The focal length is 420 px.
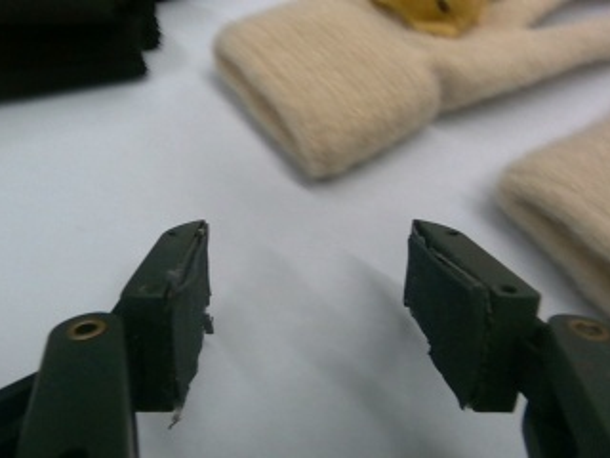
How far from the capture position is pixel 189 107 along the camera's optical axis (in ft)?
0.497

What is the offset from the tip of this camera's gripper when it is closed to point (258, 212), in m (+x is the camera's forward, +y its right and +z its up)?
(0.017, -0.015, 0.012)

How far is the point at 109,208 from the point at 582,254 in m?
0.137

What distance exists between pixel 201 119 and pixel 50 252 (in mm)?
68

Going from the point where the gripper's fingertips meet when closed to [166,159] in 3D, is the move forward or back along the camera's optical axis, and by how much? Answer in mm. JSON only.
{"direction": "forward", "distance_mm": 26}

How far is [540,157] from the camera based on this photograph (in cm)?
12.5

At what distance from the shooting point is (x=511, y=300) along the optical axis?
0.068m

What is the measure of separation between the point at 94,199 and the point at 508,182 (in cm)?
12.7

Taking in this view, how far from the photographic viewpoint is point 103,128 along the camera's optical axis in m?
0.144

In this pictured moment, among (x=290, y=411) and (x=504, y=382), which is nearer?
(x=504, y=382)

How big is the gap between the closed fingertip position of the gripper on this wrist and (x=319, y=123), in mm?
41

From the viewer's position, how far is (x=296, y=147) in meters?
0.132

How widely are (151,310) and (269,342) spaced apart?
0.167 feet

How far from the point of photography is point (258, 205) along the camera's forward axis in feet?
0.430

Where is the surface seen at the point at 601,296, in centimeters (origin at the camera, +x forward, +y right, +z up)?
(11.6, 7.9, -1.8)

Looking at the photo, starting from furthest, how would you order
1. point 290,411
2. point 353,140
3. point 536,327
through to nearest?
point 353,140, point 290,411, point 536,327

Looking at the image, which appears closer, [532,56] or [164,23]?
[532,56]

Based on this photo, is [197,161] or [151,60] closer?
[197,161]

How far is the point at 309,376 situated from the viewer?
10.6 centimetres

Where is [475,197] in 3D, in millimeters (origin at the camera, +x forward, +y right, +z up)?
(138, 55, 10)

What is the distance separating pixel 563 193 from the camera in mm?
115

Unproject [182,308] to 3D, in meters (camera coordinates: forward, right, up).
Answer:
(0.069, -0.021, -0.013)

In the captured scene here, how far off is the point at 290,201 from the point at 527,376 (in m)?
0.082

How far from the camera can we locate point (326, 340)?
0.111m

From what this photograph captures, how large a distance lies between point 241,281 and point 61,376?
67mm

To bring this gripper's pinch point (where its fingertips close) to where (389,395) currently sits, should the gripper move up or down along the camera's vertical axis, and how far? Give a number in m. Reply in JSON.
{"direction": "down", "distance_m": 0.035}

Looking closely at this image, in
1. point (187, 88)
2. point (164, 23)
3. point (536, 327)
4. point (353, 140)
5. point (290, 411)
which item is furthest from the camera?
point (164, 23)
